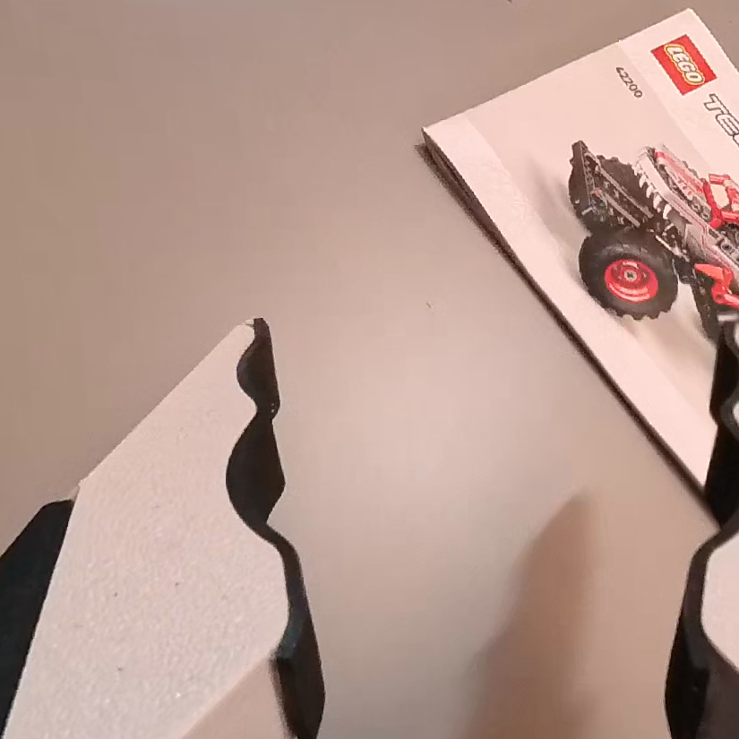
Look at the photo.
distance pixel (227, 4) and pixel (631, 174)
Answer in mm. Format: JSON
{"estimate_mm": 139}

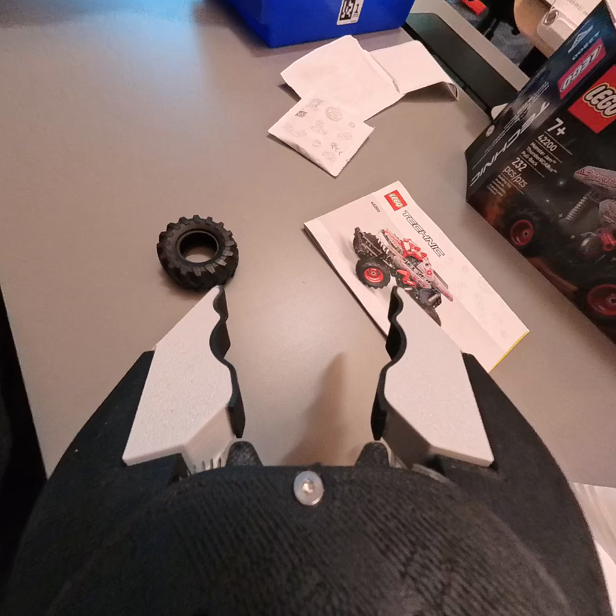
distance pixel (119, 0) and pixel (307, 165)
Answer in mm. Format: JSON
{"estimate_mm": 319}

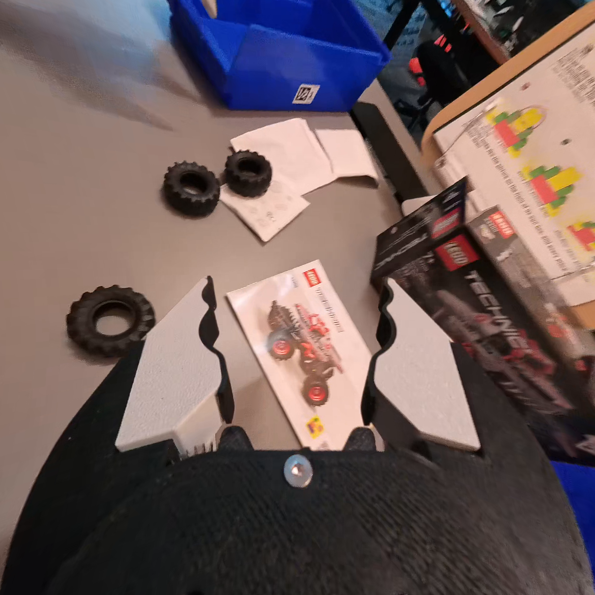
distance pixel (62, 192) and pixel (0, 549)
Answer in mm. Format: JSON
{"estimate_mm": 257}

